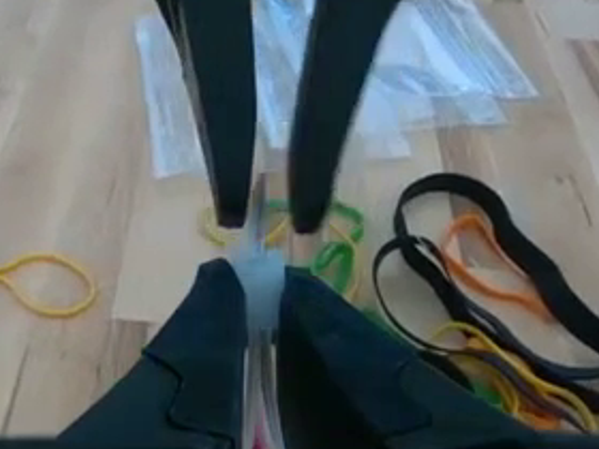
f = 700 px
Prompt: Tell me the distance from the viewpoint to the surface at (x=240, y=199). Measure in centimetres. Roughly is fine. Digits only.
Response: 10

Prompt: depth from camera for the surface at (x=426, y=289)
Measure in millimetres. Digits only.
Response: 364

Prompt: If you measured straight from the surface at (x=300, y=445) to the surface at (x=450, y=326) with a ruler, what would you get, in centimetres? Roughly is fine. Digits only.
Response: 27

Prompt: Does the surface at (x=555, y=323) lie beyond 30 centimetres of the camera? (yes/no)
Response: yes

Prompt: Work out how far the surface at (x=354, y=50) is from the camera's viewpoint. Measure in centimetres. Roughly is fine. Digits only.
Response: 11

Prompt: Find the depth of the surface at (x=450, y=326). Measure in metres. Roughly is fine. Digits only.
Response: 0.35

